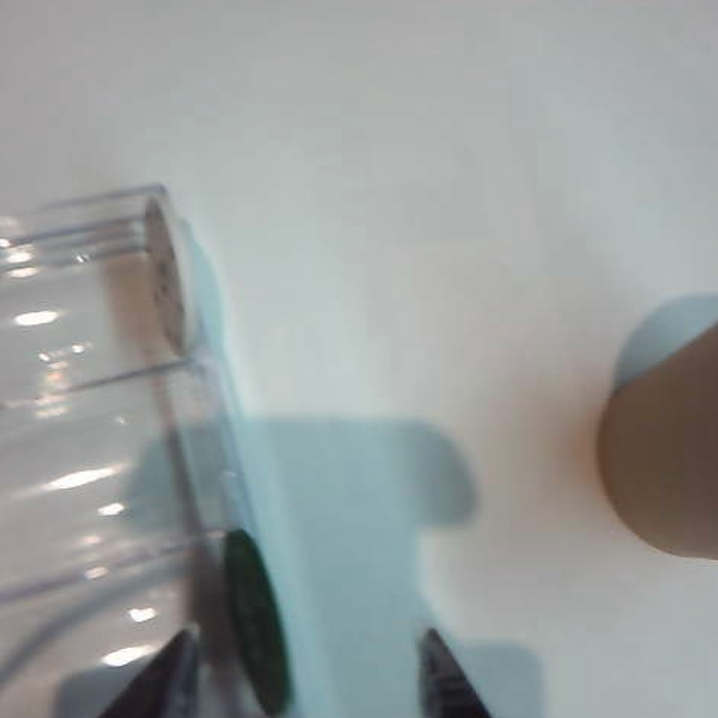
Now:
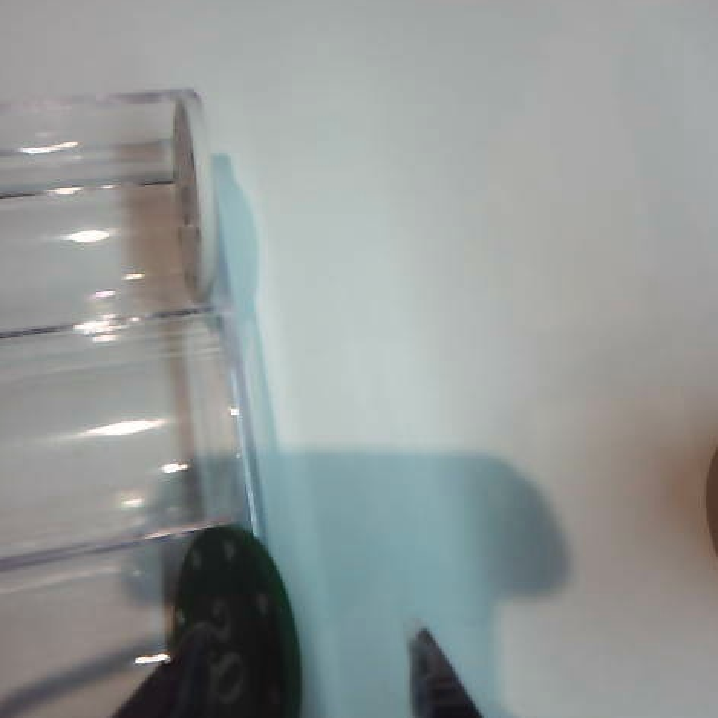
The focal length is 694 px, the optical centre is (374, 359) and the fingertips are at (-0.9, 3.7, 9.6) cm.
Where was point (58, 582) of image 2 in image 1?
[88, 595]
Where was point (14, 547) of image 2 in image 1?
[46, 571]
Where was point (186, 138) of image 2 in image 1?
[161, 226]
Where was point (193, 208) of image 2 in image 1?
[173, 286]
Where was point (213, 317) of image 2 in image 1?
[195, 366]
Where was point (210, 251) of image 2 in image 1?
[192, 320]
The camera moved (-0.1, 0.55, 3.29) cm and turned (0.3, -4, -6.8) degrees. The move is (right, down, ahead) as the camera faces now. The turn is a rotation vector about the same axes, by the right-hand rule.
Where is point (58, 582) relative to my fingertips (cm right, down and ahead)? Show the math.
Match in image 1: (88, 595)
Lens distortion: small
With the camera's turn undone = (88, 595) rotated by (-0.3, 4, 6.8) degrees = (117, 561)
Shift in x = 117 − 58 = 59 px
Pixels from centre = 117 − 374 = -257 px
Depth = (focal length × move right − pixels from centre × move ahead) ÷ shift = (694 × (-0.1) − (-257) × 3.29) ÷ 59 = (-69.4 − (-845.53)) ÷ 59 = 776.13 ÷ 59 = 13.2 cm
Right of the camera = (x − centre x) × depth ÷ focal length = (58 − 374) × 13.2 ÷ 694 = -6.0 cm
Down from the camera = (y − centre y) × depth ÷ focal length = (582 − 359) × 13.2 ÷ 694 = 4.2 cm
From the fingertips = (right, down, depth) − fingertips = (-6.0, 4.2, 13.2) − (-0.9, 3.7, 9.6) = (-5.1, 0.5, 3.6) cm
Between the fingers? no
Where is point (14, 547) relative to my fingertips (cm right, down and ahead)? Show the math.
Match in image 1: (46, 571)
Lens distortion: small
With the camera's turn undone = (46, 571) rotated by (-0.3, 4, 6.8) degrees = (81, 532)
Shift in x = 81 − 14 = 67 px
Pixels from centre = 81 − 374 = -293 px
Depth = (focal length × move right − pixels from centre × move ahead) ÷ shift = (694 × (-0.1) − (-293) × 3.29) ÷ 67 = (-69.4 − (-963.97)) ÷ 67 = 894.57 ÷ 67 = 13.4 cm
Right of the camera = (x − centre x) × depth ÷ focal length = (14 − 374) × 13.4 ÷ 694 = -7.0 cm
Down from the camera = (y − centre y) × depth ÷ focal length = (547 − 359) × 13.4 ÷ 694 = 3.6 cm
From the fingertips = (right, down, depth) − fingertips = (-7.0, 3.6, 13.4) − (-0.9, 3.7, 9.6) = (-6.1, -0.1, 3.8) cm
Between the fingers? no
